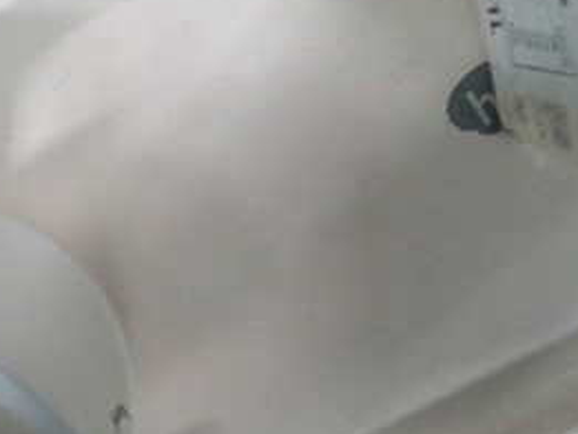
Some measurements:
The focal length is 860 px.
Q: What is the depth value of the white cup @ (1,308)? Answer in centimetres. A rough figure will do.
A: 13 centimetres
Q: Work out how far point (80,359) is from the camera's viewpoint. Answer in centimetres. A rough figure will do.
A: 15 centimetres
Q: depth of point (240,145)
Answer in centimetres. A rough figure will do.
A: 19 centimetres
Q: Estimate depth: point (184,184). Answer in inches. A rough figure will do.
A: 8 inches
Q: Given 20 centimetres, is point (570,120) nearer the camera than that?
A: yes
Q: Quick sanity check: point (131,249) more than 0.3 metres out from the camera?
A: no
